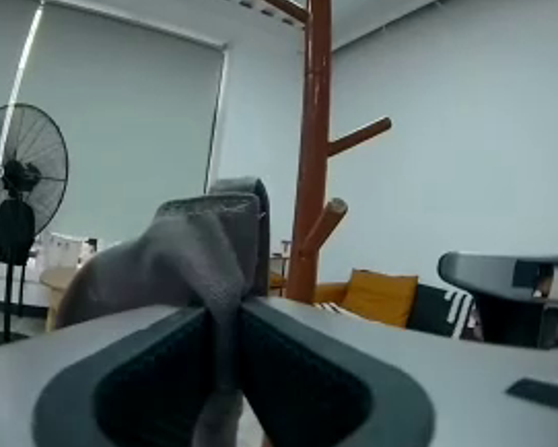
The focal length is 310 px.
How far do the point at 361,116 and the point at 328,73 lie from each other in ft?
8.288

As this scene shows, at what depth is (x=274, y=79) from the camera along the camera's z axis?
2826mm

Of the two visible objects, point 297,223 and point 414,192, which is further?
point 414,192

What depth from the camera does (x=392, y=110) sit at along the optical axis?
7.900 ft

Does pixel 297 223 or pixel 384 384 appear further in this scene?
pixel 297 223

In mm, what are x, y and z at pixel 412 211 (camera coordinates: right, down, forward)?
(979, -66, 2269)

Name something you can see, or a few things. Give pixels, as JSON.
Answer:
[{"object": "cap", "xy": [190, 254]}]

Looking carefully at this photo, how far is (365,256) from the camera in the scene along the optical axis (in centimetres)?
258.3

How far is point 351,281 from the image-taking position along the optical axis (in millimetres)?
2525

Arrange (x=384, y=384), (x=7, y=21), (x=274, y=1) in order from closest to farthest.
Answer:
(x=384, y=384)
(x=274, y=1)
(x=7, y=21)

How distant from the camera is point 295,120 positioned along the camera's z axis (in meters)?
2.984

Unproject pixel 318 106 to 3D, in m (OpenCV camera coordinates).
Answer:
(0.048, -0.134, 0.345)

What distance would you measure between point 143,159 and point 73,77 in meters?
0.914

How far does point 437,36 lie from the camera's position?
2.034m

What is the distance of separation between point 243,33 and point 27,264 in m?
2.700

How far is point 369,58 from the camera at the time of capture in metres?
2.573

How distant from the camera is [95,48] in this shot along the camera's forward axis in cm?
200.7

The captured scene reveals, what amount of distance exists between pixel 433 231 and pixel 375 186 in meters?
0.609
